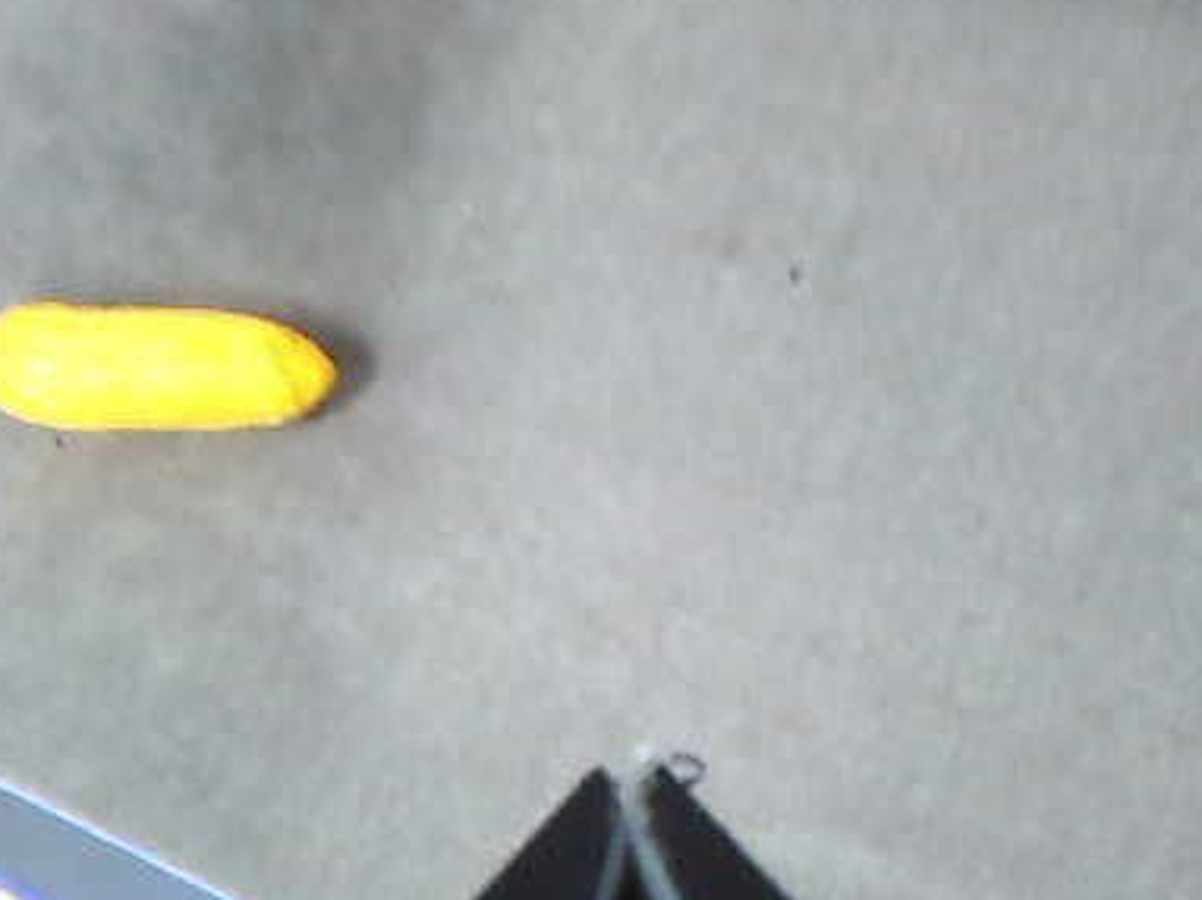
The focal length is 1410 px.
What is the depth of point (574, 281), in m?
0.48
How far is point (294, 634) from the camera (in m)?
0.48
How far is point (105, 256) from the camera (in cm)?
54.6
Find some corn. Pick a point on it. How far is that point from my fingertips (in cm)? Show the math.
Where the fingertips would meet: at (634, 800), depth ≈ 13.4 cm
Corn: at (61, 366), depth ≈ 48.2 cm
Forward = object depth - fingertip depth = 48.2 - 13.4 = 34.8 cm
Right of the fingertips ≈ -19.4 cm
Down from the fingertips ≈ -8.0 cm
Distance = sqrt(forward^2 + right^2 + down^2) = sqrt(34.8^2 + (-19.4)^2 + (-8.0)^2) = 40.6 cm
